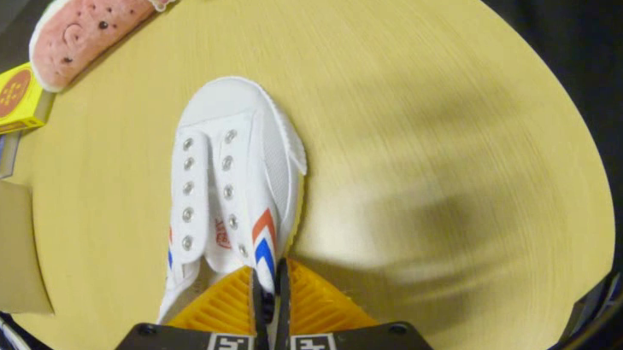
How far into the scene is the point at x=469, y=196, counting from the camera?
A) 3.9 inches
B) 5.8 inches
C) 2.6 inches
B

how far behind the point at x=469, y=246, depth-wise, is the point at x=376, y=91?
A) 0.5 inches
B) 1.9 inches
C) 0.9 inches
B

Is the point at x=214, y=170 at a shallower depth than the point at x=202, y=61?
A) Yes
B) No
A

